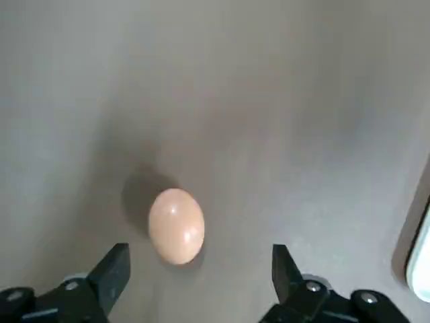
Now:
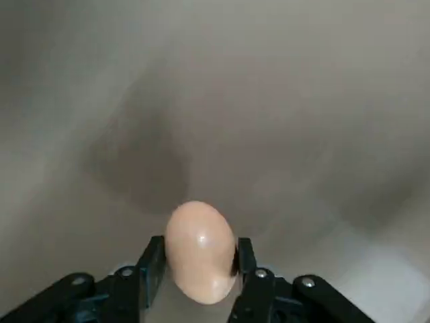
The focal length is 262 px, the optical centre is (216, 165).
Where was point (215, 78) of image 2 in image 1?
[105, 97]
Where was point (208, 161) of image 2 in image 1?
[129, 170]
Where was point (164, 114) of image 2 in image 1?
[73, 144]
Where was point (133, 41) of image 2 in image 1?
[19, 93]
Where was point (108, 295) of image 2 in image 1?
on the gripper
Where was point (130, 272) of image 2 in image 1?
on the gripper
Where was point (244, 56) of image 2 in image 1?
[124, 69]
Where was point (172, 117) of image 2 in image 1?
[81, 144]
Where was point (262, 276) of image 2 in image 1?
on the gripper
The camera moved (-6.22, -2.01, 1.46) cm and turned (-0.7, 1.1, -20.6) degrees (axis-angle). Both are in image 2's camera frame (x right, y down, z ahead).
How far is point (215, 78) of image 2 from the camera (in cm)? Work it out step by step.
In image 1: (105, 97)
Lens distortion: small
Without the rotation = (105, 97) rotated by (0.7, -1.1, 20.6) degrees = (131, 57)
Parallax in x = 131 - 215 = -84 px
Pixels from centre = 131 - 216 = -85 px
Depth = (focal length * move right - pixels from centre * move ahead) / parallax = (262 * (-6.22) - (-85) * 1.46) / (-84) = (-1629.64 - (-124.1)) / (-84) = -1505.54 / (-84) = 17.9 cm
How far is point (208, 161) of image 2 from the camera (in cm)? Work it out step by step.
In image 1: (129, 170)
Lens distortion: small
Without the rotation = (129, 170) rotated by (0.7, -1.1, 20.6) degrees = (128, 135)
Parallax in x = 128 - 208 = -80 px
Pixels from centre = 128 - 216 = -88 px
Depth = (focal length * move right - pixels from centre * move ahead) / parallax = (262 * (-6.22) - (-88) * 1.46) / (-80) = (-1629.64 - (-128.48)) / (-80) = -1501.16 / (-80) = 18.8 cm
